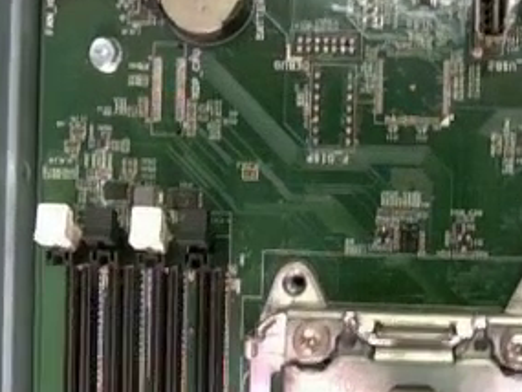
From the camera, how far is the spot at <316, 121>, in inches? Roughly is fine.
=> About 7 inches
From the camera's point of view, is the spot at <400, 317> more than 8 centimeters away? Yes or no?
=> Yes
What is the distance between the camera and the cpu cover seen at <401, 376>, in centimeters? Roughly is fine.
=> About 16 centimeters
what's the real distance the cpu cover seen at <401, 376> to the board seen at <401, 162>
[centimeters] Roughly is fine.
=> About 5 centimeters
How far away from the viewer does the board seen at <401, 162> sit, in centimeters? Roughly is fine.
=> About 16 centimeters
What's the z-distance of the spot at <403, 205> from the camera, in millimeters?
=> About 164 millimeters
